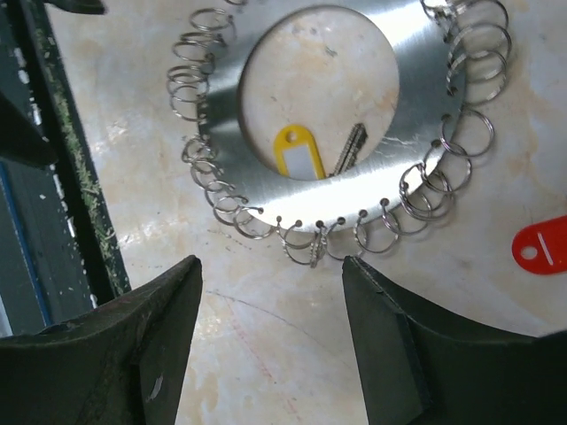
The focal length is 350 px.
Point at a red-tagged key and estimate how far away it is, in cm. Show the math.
Pixel: (540, 245)
Edges: (539, 223), (539, 274)
Size in pixels = 274 - 223 = 51 px
Physical size ≈ 2.2 cm
Distance from the camera = focal length × physical size / size in pixels = 350 × 2.2 / 51 = 15.1 cm
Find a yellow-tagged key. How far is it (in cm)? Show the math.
Pixel: (298, 159)
Edges: (289, 125), (303, 179)
Size in pixels = √((303 - 289)² + (179 - 125)²) = 56 px
Physical size ≈ 3.0 cm
Distance from the camera = focal length × physical size / size in pixels = 350 × 3.0 / 56 = 18.8 cm
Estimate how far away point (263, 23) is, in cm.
18.4
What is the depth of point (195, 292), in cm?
13.3
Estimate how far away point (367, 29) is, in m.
0.17
